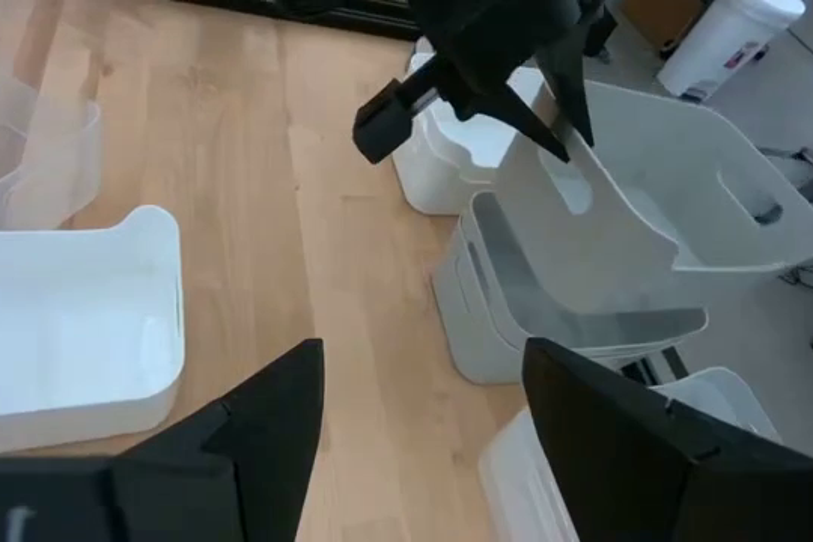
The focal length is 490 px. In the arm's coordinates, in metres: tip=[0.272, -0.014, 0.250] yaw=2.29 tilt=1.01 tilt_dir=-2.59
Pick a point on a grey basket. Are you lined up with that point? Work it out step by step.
Grey basket: at (691, 197)
Spot straight below the gripper: (283, 535)
Error right in the image ≈ 0.288 m
Error up in the image ≈ 0.236 m
Image right, in the arm's axes = (cos(yaw), sin(yaw)) = (cos(2.29), sin(2.29)) = (-0.659, 0.752)
Image up, in the arm's axes = (-sin(yaw), cos(yaw)) = (-0.752, -0.659)
Move = error right × image right + error up × image up = 0.288 × (-0.659, 0.752) + 0.236 × (-0.752, -0.659) = (-0.367, 0.061) m
Goal = tip + move = (0.272, -0.014) + (-0.367, 0.061) = (-0.095, 0.047) m
Length of the move = √((-0.367)² + 0.061²) = 0.372 m
Lined up (within 0.02 m)? 0.372 ≥ 0.02, so no
